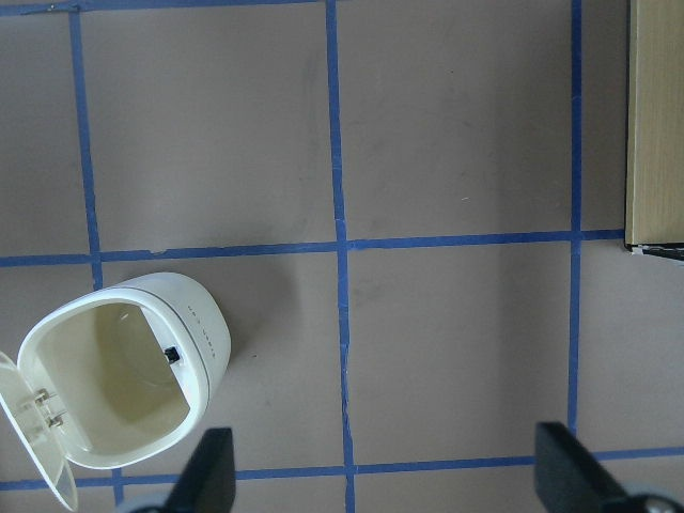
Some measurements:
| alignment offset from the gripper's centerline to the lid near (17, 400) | Left by 23.5 cm, then down by 5.5 cm |
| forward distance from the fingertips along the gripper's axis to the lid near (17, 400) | 17.1 cm |
